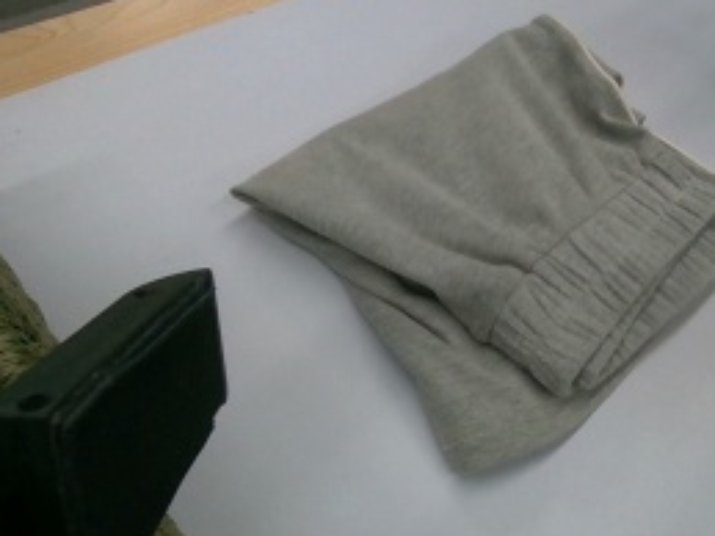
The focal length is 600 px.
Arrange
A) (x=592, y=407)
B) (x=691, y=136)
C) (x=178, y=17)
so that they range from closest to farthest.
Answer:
(x=592, y=407), (x=691, y=136), (x=178, y=17)

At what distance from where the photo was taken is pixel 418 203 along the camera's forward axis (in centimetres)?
29.4

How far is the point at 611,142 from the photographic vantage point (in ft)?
1.03

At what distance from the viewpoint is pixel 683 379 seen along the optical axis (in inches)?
10.23

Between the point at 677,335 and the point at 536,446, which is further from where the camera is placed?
the point at 677,335

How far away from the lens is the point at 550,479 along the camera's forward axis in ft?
0.76

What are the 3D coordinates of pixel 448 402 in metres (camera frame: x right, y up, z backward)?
(0.037, -0.053, -0.236)

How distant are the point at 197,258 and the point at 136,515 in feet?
0.75

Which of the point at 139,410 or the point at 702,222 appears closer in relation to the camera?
the point at 139,410

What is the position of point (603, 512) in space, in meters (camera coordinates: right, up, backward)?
(0.096, -0.096, -0.224)

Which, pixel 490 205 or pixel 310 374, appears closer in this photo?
pixel 310 374

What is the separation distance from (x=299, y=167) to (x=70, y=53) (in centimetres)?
21.2

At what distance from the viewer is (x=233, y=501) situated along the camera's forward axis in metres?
0.23

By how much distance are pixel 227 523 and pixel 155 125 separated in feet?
0.74

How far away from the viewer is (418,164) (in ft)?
1.04

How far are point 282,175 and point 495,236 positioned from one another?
111 mm

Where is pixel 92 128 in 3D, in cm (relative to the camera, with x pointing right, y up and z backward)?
(-14.5, 7.8, -34.8)

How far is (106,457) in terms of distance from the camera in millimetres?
67

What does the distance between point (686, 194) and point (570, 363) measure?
0.418ft

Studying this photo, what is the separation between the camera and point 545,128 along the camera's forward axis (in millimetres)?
323

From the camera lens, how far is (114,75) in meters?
0.38

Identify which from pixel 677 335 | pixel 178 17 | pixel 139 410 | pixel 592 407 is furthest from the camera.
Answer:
pixel 178 17

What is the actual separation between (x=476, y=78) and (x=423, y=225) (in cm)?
12.0
